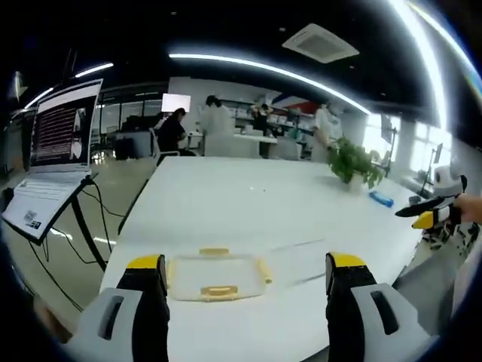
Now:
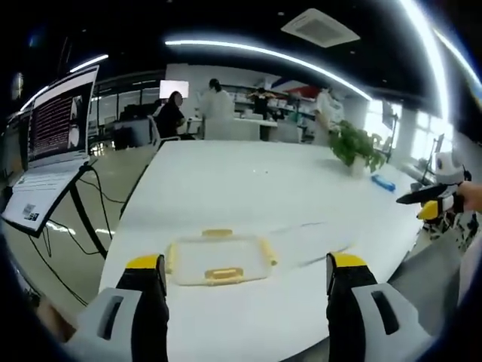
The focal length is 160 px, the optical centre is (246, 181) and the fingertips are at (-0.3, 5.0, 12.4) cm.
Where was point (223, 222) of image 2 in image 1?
[220, 240]
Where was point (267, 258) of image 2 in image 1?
[262, 277]
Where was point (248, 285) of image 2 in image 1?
[244, 302]
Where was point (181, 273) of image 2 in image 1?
[178, 289]
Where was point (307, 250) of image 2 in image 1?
[303, 268]
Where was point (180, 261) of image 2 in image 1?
[178, 277]
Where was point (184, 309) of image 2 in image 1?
[181, 322]
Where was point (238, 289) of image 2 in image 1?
[233, 306]
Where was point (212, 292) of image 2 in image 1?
[208, 308]
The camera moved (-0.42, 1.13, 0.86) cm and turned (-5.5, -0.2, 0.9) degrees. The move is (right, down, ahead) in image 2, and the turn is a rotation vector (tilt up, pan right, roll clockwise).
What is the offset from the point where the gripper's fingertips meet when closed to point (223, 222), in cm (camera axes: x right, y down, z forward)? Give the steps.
Match in image 1: (220, 240)
Lens distortion: small
With the camera's turn undone = (220, 240) rotated by (5.5, 0.2, -0.9) degrees = (222, 223)
Disparity in x = 222 − 223 = -1 px, too small to triangulate
Depth ≈ 36.0 cm
Right of the camera ≈ -5.3 cm
Down from the camera ≈ 9.7 cm
From the fingertips = (right, down, depth) − fingertips = (-5.3, 9.7, 36.0) − (-0.3, 5.0, 12.4) = (-5.0, 4.7, 23.6) cm
If I closed now, would that point be between the fingertips? no
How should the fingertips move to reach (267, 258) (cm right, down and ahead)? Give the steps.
Match in image 1: (262, 277)
Lens distortion: too large to triangulate
Depth ≈ 27.8 cm
Right of the camera ≈ 4.1 cm
Down from the camera ≈ 14.7 cm
From the fingertips = (right, down, depth) − fingertips = (4.1, 14.7, 27.8) − (-0.3, 5.0, 12.4) = (4.4, 9.7, 15.4) cm
If I closed now, would that point be between the fingertips? no
